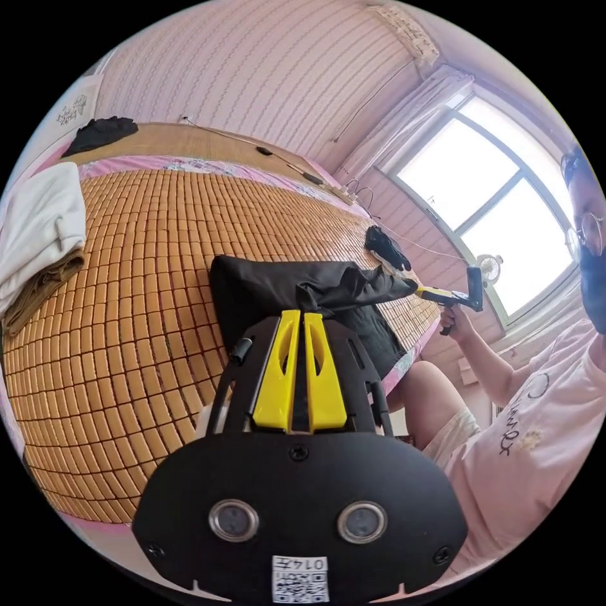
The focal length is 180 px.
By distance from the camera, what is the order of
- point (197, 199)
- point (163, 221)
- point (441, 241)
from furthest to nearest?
point (441, 241)
point (197, 199)
point (163, 221)

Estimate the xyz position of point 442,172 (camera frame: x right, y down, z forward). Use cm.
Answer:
(192.8, -183.6, 165.9)

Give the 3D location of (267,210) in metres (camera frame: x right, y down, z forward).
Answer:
(-0.153, -0.394, 0.711)

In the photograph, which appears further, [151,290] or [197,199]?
[197,199]

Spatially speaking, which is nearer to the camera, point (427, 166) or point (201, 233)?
point (201, 233)

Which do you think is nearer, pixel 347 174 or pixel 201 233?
pixel 201 233

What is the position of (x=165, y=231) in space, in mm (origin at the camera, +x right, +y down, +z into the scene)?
(-382, -201, 395)

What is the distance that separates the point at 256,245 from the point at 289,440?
0.581m

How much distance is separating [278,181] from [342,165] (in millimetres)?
1984

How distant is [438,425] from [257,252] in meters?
0.849

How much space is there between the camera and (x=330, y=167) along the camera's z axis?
2338 mm

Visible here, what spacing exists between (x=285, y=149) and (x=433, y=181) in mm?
2045

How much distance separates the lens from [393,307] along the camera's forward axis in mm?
825

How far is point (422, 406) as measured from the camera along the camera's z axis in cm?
53.2

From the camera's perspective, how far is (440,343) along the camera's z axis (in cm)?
187.7

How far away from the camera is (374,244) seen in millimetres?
1059

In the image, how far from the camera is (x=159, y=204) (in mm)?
430

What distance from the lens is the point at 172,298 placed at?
0.326 meters

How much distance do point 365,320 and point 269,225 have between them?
500 mm

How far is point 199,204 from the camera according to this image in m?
0.523

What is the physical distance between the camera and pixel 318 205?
107.7 cm

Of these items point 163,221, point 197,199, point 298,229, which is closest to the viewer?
point 163,221

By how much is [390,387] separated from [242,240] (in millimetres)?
707
